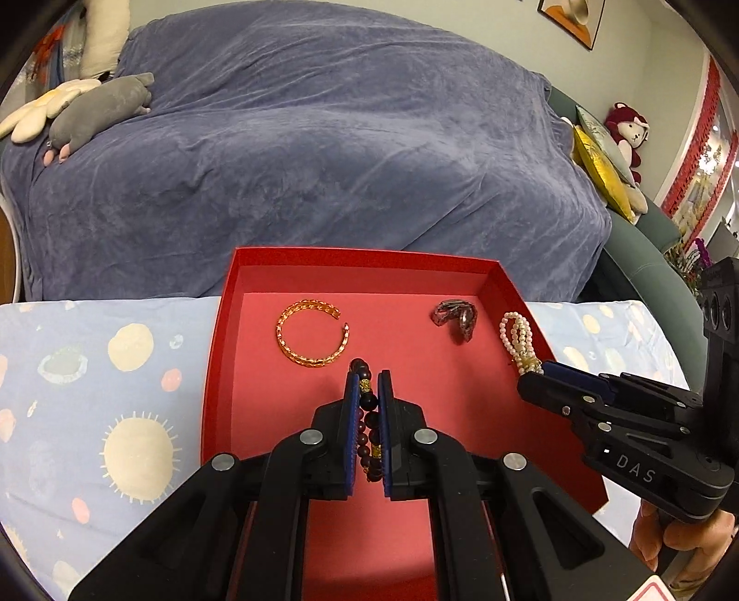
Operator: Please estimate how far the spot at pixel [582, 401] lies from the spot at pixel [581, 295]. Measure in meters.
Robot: 1.198
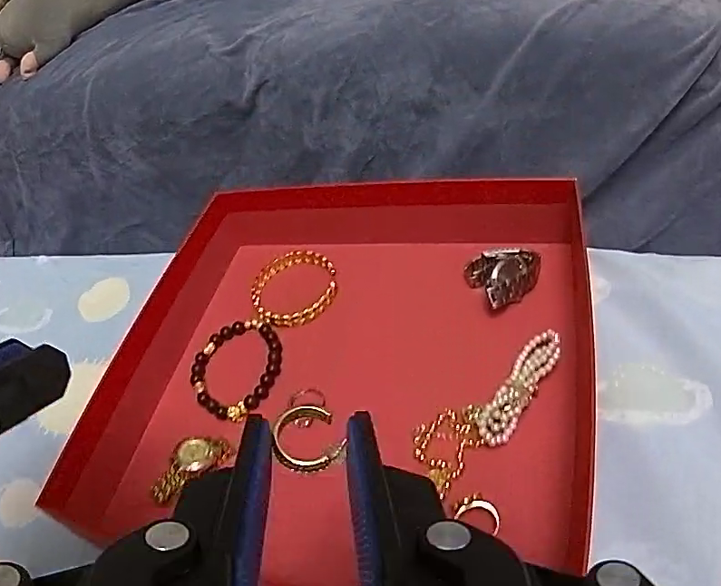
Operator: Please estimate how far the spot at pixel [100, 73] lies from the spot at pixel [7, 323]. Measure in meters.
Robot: 0.639
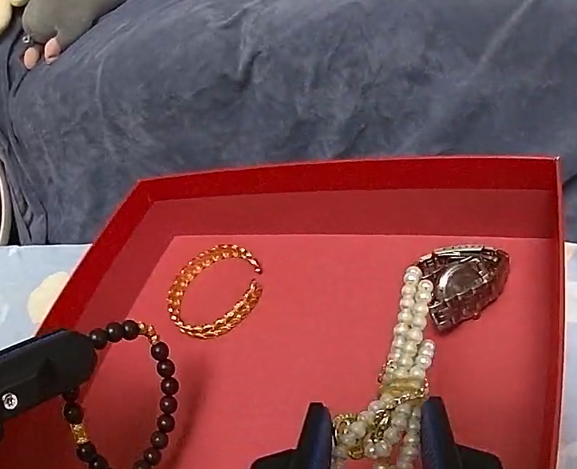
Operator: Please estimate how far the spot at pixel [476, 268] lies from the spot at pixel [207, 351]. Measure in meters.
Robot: 0.138
